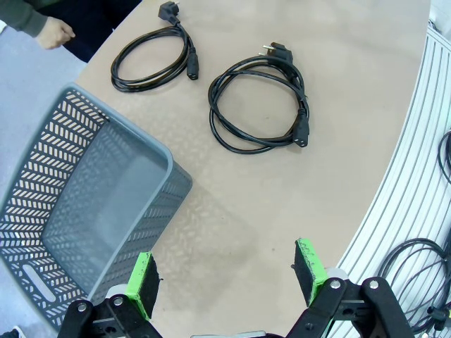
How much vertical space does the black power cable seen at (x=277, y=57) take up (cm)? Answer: It's 3.9 cm tall.
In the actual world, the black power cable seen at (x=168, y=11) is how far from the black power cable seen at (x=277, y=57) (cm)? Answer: ~23.3 cm
